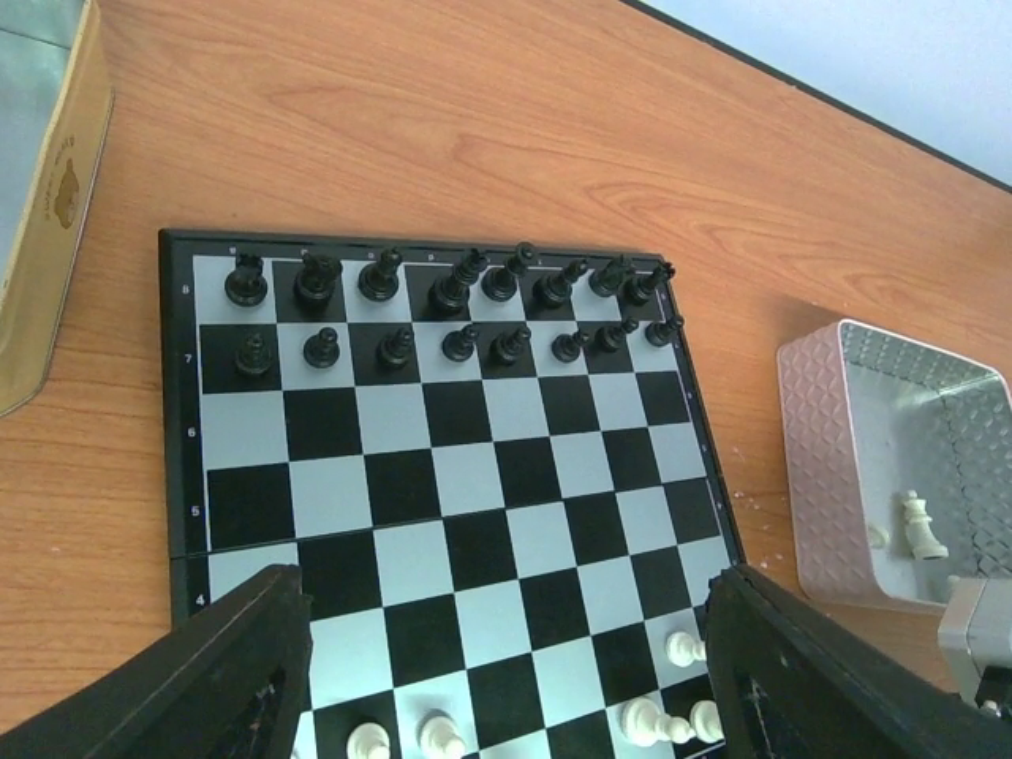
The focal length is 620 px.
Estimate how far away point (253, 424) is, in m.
0.257
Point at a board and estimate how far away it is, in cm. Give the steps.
Position in the image: (503, 533)
Edge pixels: (168, 494), (725, 494)
Size in the image = 725 - 168 = 557 px
True size: about 27.8 cm
Depth = focal length * true size / size in the image = 620 * 27.8 / 557 = 30.9 cm
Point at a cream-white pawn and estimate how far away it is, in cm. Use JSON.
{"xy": [644, 723], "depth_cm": 27.2}
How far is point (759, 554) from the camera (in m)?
0.365
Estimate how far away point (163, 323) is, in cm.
25.9
